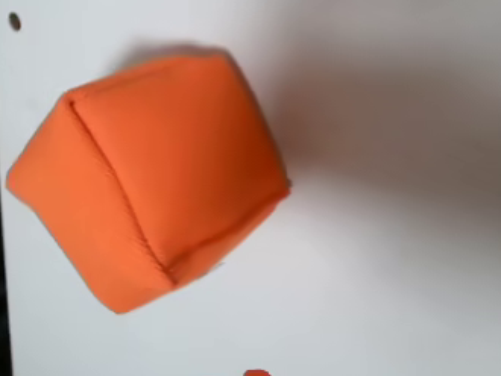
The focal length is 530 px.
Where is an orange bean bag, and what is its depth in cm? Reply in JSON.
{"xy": [149, 172], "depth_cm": 13.6}
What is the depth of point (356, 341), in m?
0.190
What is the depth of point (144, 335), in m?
0.265
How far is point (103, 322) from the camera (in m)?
0.282
